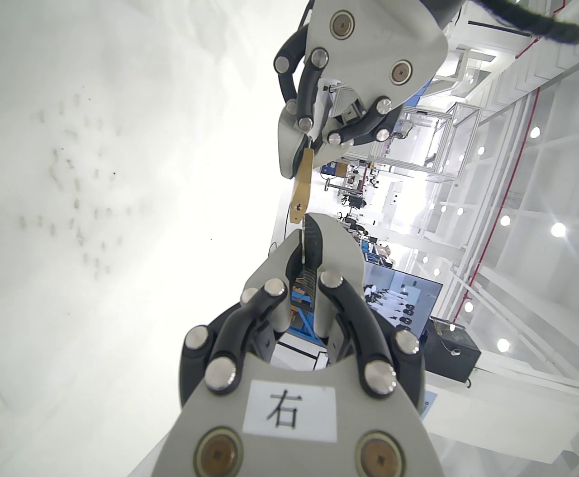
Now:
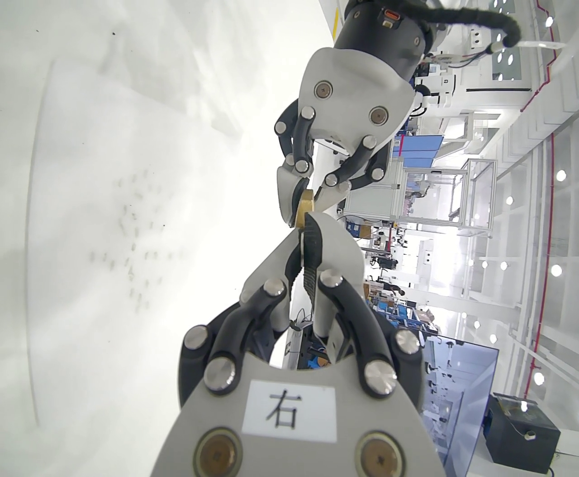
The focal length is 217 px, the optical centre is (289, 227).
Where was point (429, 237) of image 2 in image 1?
[400, 180]
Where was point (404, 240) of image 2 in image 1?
[376, 180]
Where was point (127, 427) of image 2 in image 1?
[107, 384]
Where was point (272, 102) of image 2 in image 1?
[256, 0]
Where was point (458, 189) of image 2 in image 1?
[439, 134]
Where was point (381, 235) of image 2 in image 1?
[355, 173]
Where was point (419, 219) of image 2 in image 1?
[395, 162]
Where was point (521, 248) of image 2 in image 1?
[480, 197]
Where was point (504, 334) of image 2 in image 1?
[447, 269]
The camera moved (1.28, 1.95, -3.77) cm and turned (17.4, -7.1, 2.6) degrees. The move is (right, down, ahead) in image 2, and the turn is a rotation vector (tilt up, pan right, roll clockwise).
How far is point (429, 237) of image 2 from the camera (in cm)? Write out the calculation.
Same point in image 1: (400, 180)
Lens distortion: small
With the camera's turn undone = (400, 180) rotated by (-17.4, 7.1, -2.6) degrees = (432, 240)
Shift in x = 432 - 429 = 3 px, too small to triangulate
Depth: about 571.0 cm
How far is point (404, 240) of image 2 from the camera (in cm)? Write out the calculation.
Same point in image 1: (376, 180)
Lens distortion: small
With the camera's turn undone = (376, 180) rotated by (-17.4, 7.1, -2.6) degrees = (406, 241)
Shift in x = 406 - 404 = 2 px, too small to triangulate
Depth: about 591.6 cm
